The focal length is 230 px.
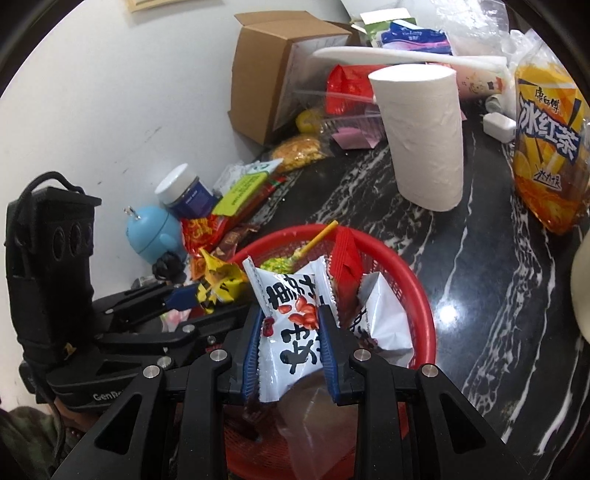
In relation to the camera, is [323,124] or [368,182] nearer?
[368,182]

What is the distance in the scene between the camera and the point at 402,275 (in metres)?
0.12

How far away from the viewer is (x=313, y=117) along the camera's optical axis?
34.3 cm

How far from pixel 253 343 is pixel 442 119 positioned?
185mm

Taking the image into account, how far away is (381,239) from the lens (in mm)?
201

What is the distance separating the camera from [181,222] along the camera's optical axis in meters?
0.34

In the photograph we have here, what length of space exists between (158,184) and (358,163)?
0.33 metres

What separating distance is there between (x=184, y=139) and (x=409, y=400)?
1.518 ft

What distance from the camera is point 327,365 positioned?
0.274ft

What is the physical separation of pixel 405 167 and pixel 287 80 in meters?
0.25

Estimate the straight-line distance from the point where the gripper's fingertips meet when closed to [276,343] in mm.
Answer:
27

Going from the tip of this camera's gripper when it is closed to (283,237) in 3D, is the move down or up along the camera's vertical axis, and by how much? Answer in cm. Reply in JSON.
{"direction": "up", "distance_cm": 4.8}

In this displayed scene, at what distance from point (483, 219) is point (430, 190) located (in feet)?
0.21

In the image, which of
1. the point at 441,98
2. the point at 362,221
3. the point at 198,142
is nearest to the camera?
the point at 441,98

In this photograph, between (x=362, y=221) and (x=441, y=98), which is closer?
(x=441, y=98)

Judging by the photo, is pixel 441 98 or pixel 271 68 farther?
pixel 271 68

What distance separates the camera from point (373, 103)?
0.841ft

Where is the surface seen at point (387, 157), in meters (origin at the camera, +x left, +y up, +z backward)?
(-0.131, 0.128, -0.267)

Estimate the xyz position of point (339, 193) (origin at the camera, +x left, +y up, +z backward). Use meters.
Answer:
(-0.060, 0.071, -0.266)

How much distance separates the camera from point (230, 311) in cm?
12.4

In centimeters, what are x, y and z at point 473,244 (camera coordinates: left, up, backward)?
(-15.9, 0.7, -15.0)

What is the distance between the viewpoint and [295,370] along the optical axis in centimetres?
9.7

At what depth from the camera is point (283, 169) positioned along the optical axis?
0.34 metres

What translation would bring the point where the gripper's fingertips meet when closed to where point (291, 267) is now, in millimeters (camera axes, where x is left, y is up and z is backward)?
(0, 26, -32)

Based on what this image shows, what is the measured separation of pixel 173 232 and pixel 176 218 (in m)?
0.04

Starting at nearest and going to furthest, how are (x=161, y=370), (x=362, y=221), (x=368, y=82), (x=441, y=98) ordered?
(x=161, y=370) → (x=441, y=98) → (x=362, y=221) → (x=368, y=82)

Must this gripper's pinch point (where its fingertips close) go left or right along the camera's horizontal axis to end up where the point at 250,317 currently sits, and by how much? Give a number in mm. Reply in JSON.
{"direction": "left", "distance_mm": 20}
